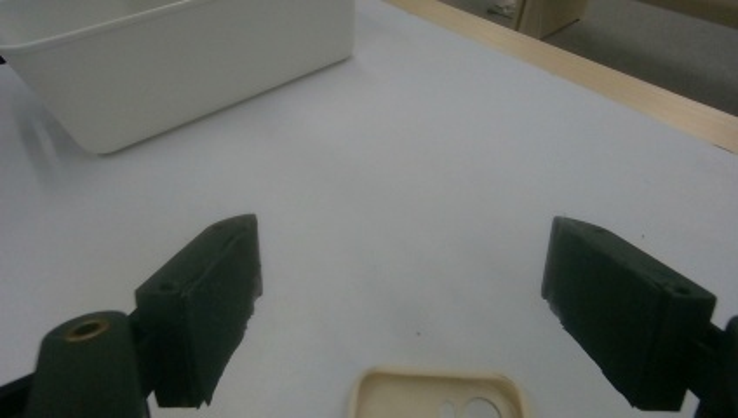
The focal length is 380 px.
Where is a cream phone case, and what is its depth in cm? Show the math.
Pixel: (436, 396)
Edges: (352, 392), (523, 392)
Span in pixels = 523 − 352 = 171 px
True span ≈ 7.9 cm
Distance = focal length × true span ÷ span in pixels = 380 × 7.9 ÷ 171 = 17.6 cm
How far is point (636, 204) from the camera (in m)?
0.250
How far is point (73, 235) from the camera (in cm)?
24.6
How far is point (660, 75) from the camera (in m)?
1.578
